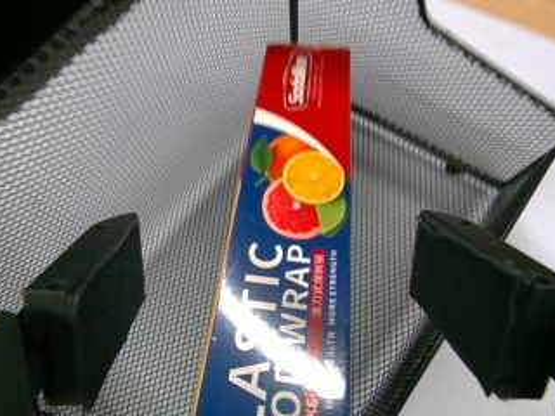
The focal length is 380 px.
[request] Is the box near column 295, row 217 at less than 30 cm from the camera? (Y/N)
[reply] Y
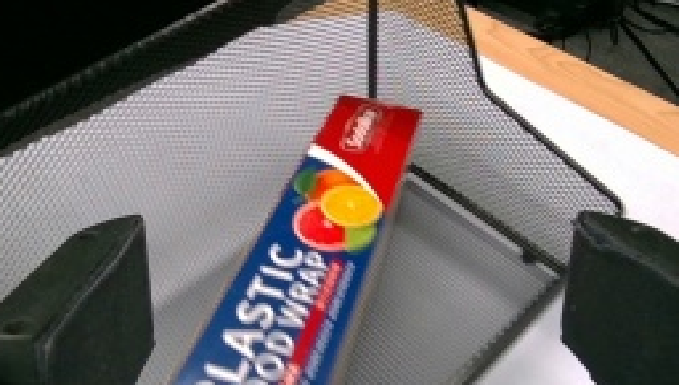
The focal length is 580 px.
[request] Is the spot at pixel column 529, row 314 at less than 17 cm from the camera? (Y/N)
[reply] N
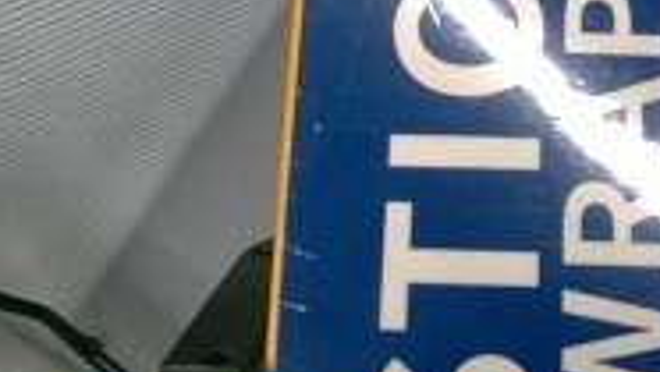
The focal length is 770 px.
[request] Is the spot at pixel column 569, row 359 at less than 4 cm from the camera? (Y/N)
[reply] N
